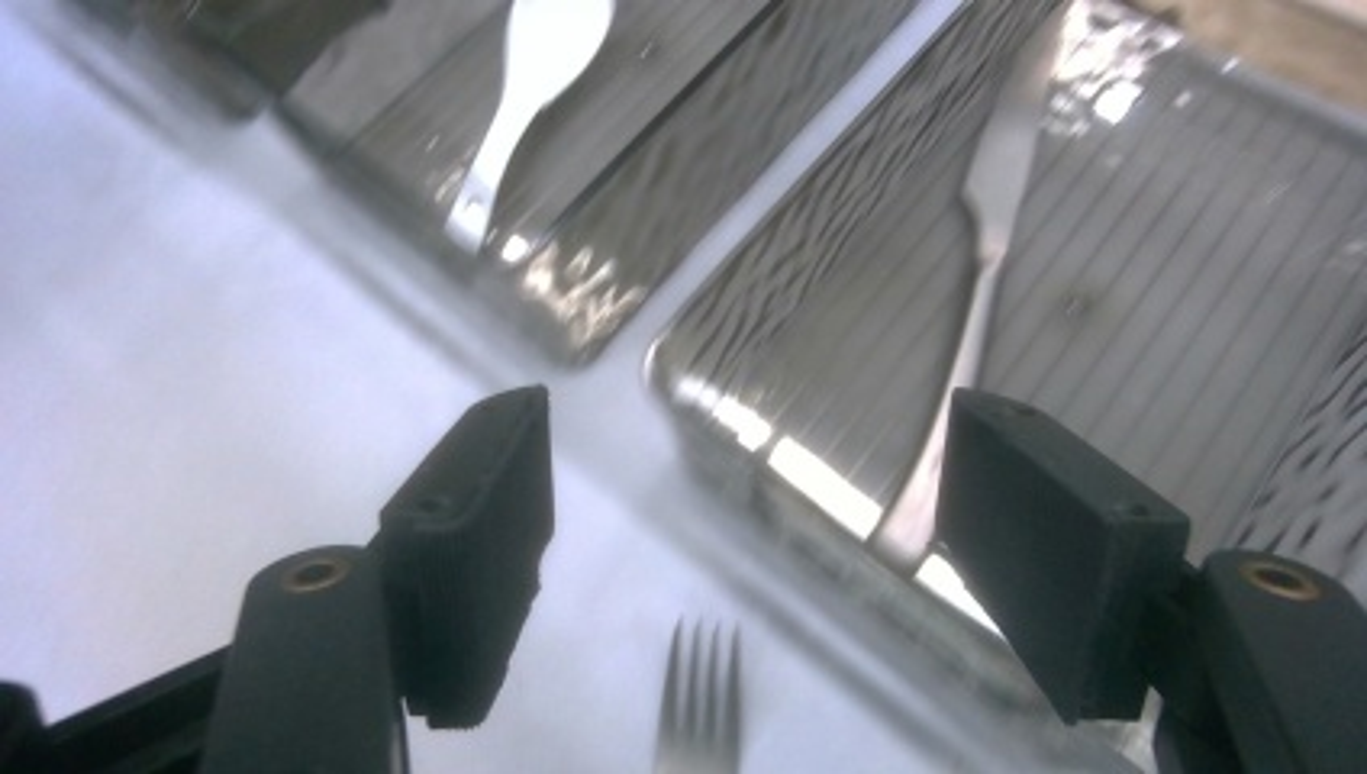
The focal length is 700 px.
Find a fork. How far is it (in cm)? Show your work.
Pixel: (701, 704)
Opposite edges: (662, 696), (739, 705)
Size in pixels = √((739 − 662)² + (705 − 696)²) = 78 px
Real size ≈ 2.3 cm
Depth = focal length × real size / size in pixels = 700 × 2.3 / 78 = 20.6 cm
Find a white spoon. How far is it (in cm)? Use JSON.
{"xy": [543, 59], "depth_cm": 27.8}
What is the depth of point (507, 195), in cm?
26.9
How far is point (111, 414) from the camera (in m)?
0.256
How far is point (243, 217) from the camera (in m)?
0.283
